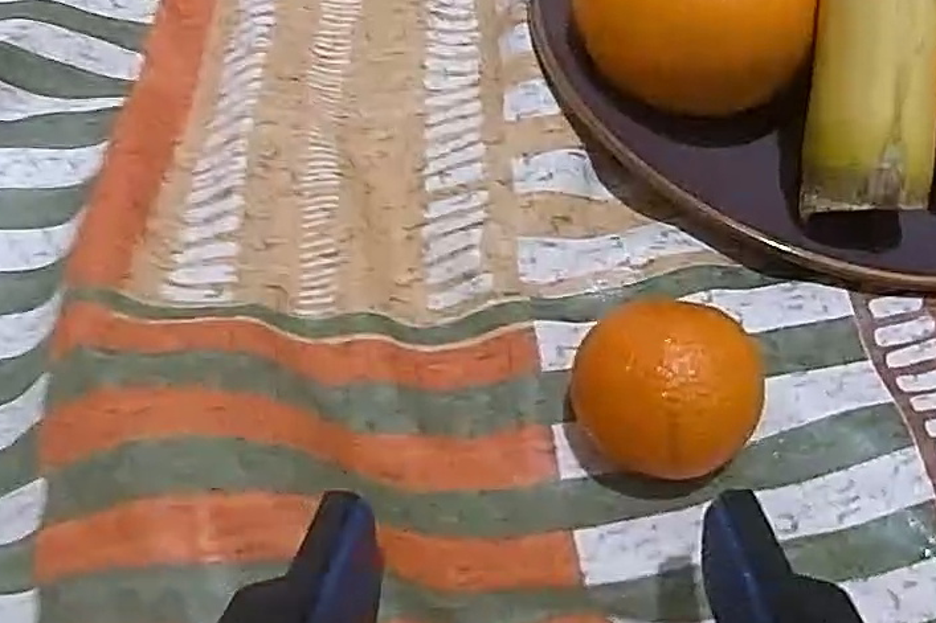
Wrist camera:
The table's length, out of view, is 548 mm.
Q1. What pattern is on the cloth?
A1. The cloth has stripes and patches of contrasting colours.

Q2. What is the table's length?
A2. 548 mm

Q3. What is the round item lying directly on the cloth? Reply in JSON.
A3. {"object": "orange"}

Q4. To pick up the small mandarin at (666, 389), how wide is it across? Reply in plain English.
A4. Somewhere near 3.6 cm.

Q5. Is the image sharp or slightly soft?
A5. The image is slightly soft, with some smeared fine detail.

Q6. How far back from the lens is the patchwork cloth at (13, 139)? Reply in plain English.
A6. Roughly 18.8 cm.

